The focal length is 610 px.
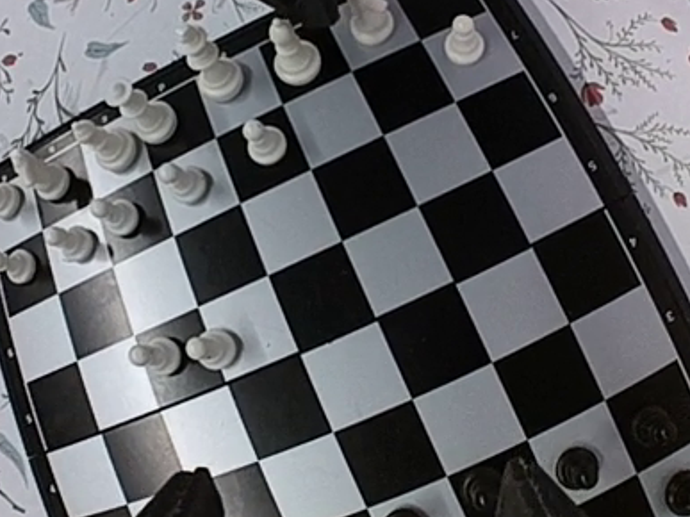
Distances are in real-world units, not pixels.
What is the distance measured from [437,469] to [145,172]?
6.65 inches

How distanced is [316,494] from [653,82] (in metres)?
0.218

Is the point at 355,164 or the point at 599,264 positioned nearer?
the point at 599,264

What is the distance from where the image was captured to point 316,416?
0.221 metres

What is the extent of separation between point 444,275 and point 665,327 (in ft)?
0.283

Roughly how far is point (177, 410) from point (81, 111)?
159 mm

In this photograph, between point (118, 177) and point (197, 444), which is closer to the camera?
point (197, 444)

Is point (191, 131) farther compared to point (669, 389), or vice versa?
point (191, 131)

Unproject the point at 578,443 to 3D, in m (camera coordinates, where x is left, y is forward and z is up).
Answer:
(-0.083, 0.202, -0.068)

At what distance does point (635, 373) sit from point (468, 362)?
0.063 metres

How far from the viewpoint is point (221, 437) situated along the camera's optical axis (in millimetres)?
226

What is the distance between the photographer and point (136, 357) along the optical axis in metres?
0.214

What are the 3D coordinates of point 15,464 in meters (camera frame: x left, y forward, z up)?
(0.160, 0.259, -0.105)

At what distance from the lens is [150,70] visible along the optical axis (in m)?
0.278

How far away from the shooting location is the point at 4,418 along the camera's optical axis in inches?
10.38

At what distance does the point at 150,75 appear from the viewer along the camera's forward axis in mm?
259

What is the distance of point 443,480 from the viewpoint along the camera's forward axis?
209 millimetres

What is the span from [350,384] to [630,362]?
0.103m

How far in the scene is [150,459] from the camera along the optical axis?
9.06 inches

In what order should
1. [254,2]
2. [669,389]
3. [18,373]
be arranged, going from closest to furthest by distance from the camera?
1. [669,389]
2. [18,373]
3. [254,2]

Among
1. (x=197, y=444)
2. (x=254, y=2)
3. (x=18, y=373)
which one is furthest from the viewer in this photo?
(x=254, y=2)

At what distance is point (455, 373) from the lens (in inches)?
8.45

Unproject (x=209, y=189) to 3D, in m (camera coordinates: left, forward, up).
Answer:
(0.055, 0.243, 0.028)
